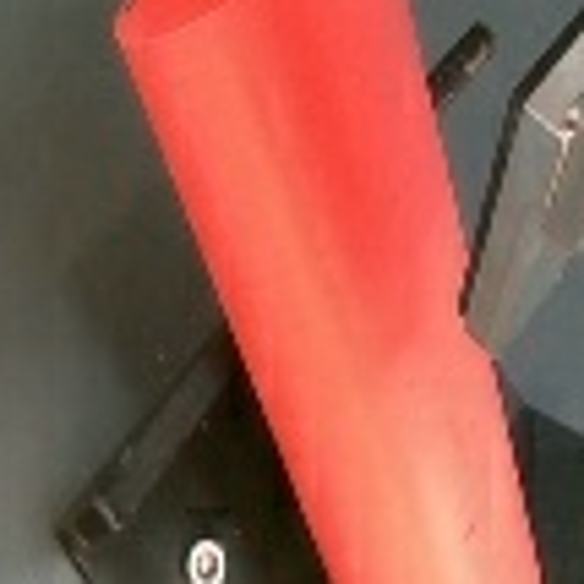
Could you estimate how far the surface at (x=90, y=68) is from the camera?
0.241 metres
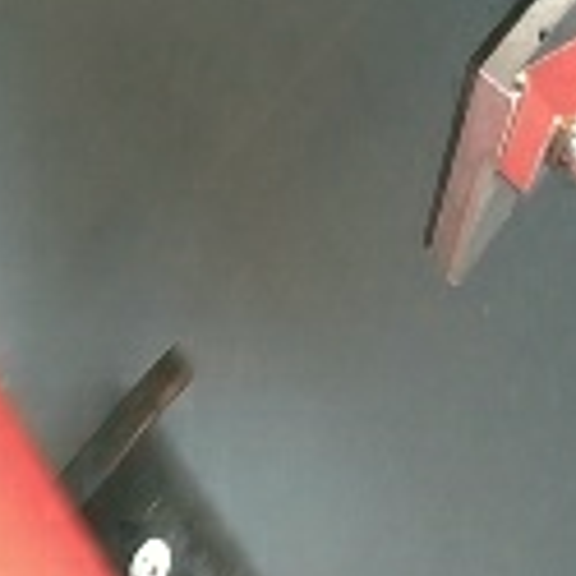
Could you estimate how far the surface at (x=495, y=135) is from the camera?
0.111 metres
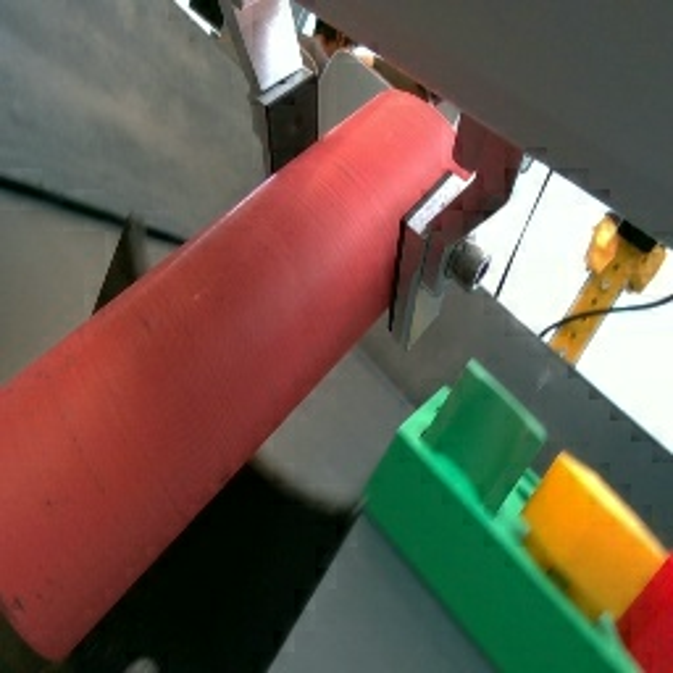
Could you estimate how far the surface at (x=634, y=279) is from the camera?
0.504 metres
